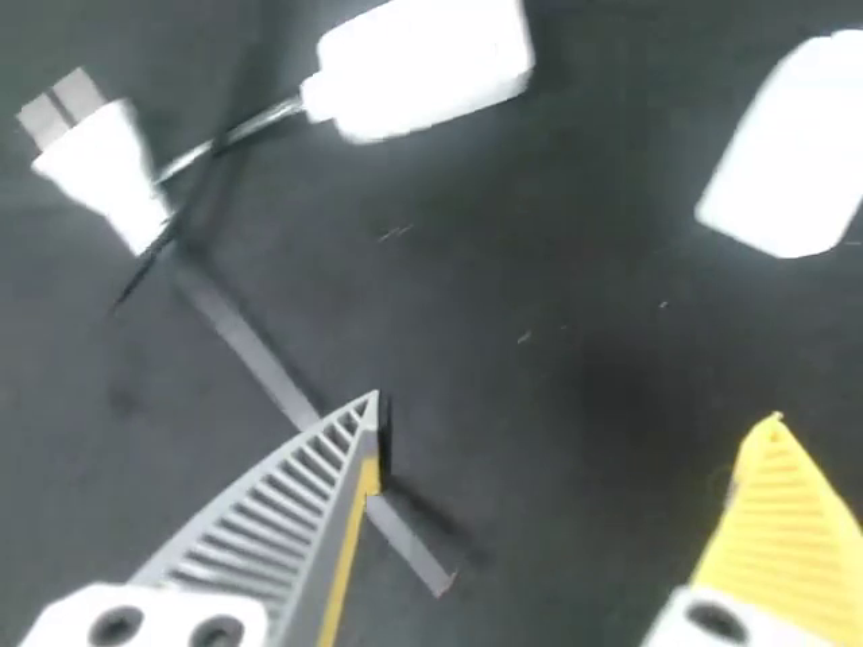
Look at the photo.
[request] Ignore everything else; how wide is the plug at (88, 138)? (Unit: cm) Roughly is fine. Format: JSON
[reply] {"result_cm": 3}
[request] From the image, estimate how long the plug at (88, 138) really is. (Unit: cm) Roughly is fine. Format: JSON
[reply] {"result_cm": 6}
[request] How far from the camera would you say the plug at (88, 138) is? (Unit: cm) Roughly is fine. Format: JSON
[reply] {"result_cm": 19}
